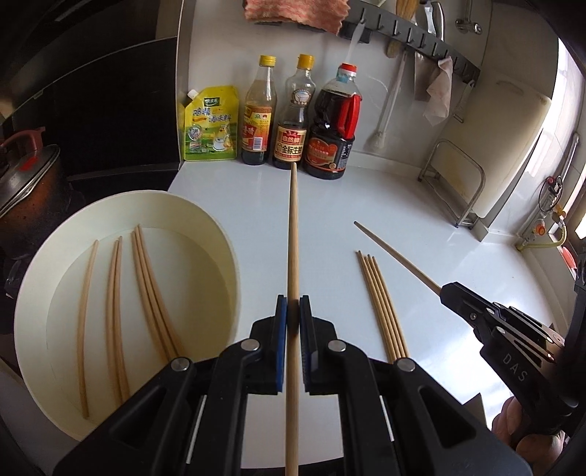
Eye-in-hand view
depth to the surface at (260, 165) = 47.9 centimetres
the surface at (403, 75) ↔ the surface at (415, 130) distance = 16.4 centimetres
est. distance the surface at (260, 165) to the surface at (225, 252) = 32.4 centimetres
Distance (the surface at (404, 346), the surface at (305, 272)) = 16.5 centimetres
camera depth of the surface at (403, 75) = 37.5 centimetres
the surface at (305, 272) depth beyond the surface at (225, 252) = 8.4 centimetres
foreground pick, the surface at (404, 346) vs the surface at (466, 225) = The surface at (404, 346)
